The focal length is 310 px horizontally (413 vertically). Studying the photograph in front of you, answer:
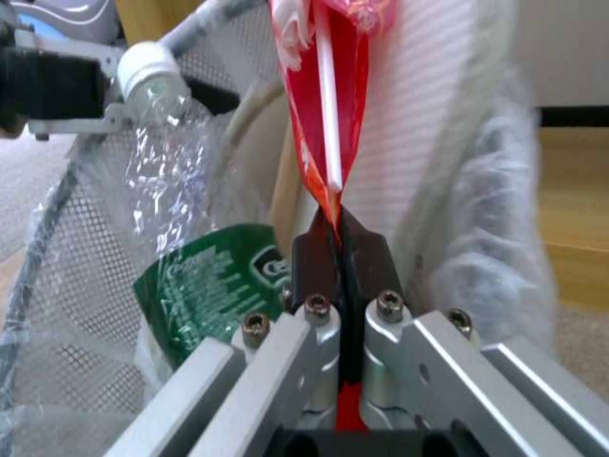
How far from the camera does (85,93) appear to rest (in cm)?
15.8

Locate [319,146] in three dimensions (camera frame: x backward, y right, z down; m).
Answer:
(-0.126, 0.005, -0.025)

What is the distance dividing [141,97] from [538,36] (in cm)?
110.1

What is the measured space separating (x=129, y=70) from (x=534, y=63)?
1.116 meters

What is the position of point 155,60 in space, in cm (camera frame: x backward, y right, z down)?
(-14.9, -7.4, -6.1)

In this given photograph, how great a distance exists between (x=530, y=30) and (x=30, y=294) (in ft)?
3.790

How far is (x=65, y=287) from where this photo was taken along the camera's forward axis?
16.5 centimetres

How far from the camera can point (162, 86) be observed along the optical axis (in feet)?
0.485

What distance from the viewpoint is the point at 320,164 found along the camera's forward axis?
0.413 ft

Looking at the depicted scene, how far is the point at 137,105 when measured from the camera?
0.484ft

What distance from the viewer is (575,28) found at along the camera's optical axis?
83.5 centimetres

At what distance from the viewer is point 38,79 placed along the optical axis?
0.150 metres

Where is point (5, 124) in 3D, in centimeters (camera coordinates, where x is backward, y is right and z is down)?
(-16.3, -16.1, -4.1)

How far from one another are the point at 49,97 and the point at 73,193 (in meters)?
0.040

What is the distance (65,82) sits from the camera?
0.505 ft

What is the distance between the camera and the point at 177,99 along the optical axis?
0.500 ft

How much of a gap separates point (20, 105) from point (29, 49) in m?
0.021

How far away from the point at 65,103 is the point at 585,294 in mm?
680
